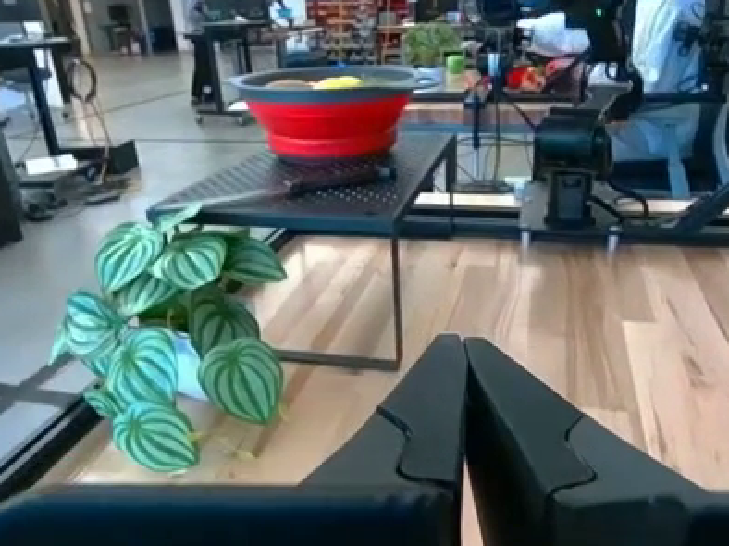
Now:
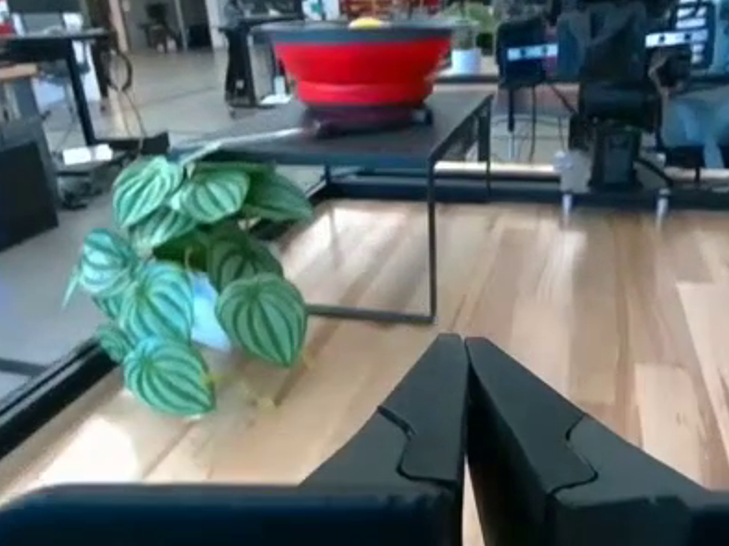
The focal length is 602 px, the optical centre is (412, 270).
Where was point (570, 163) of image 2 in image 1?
[530, 197]
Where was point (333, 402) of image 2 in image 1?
[308, 452]
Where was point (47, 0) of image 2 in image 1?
[6, 8]
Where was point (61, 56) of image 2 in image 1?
[22, 64]
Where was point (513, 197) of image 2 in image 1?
[475, 232]
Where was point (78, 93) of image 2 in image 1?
[40, 100]
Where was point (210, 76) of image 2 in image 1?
[175, 81]
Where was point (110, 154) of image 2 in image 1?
[74, 164]
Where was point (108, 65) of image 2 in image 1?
[71, 74]
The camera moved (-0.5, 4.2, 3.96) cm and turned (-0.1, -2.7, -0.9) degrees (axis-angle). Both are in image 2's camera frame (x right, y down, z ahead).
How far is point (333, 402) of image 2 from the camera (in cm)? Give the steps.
Same point in image 1: (308, 452)
Lens distortion: small
Without the rotation = (308, 452) rotated by (0.1, 2.7, 0.9) degrees = (334, 448)
Parallax in y = 448 - 402 = 46 px
Pixels from centre = 448 - 270 = 178 px
Depth = (focal length · move down - pixels from centre · move ahead) / parallax = (602 · 4.2 - 178 · 3.96) / 46 = (2528.4 - 704.88) / 46 = 1823.52 / 46 = 39.6 cm
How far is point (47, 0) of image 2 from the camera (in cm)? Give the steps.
Same point in image 1: (6, 8)
Lens distortion: small
Without the rotation = (6, 8) rotated by (0.1, 2.7, 0.9) degrees = (50, 9)
Parallax in y = 9 - 0 = 9 px, too small to triangulate
Depth ≈ 422.7 cm
